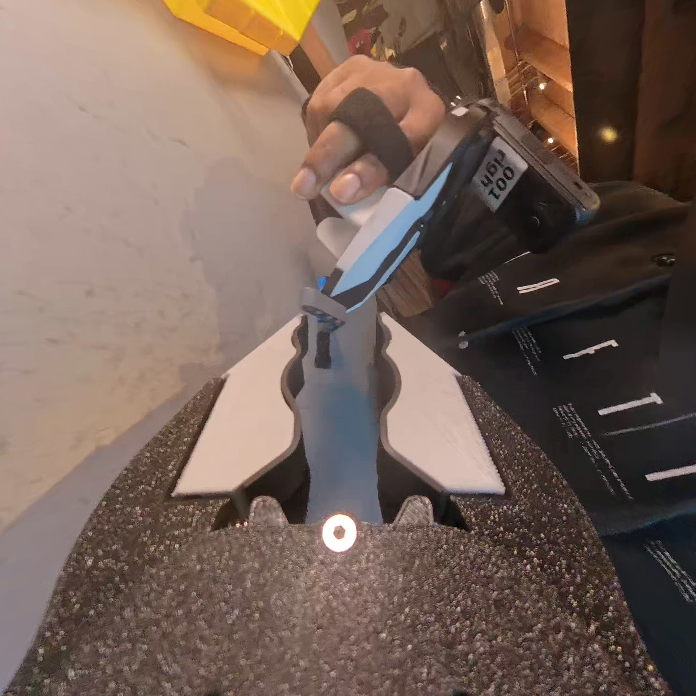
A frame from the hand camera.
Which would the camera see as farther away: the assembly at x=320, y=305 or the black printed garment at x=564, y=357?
the black printed garment
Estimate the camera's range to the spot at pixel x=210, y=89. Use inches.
10.1 inches
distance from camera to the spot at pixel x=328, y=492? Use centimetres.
18.4 centimetres
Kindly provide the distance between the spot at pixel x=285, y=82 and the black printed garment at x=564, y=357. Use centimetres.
52.7 centimetres
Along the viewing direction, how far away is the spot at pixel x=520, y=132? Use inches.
7.5 inches
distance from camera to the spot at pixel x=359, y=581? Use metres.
0.046 metres
